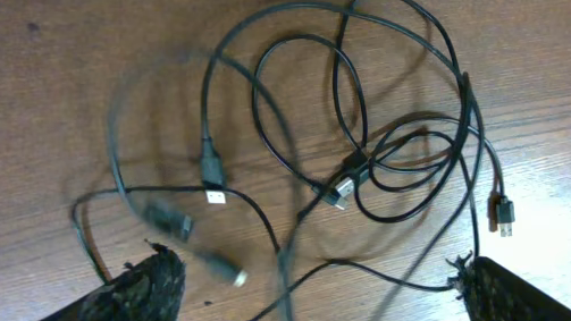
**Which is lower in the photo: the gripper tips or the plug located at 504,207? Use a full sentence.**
The gripper tips are lower in the photo.

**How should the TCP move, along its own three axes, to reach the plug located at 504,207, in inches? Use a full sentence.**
The gripper should go 5.6 inches right, 4.3 inches down and 7.1 inches forward.

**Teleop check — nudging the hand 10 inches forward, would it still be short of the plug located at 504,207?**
No

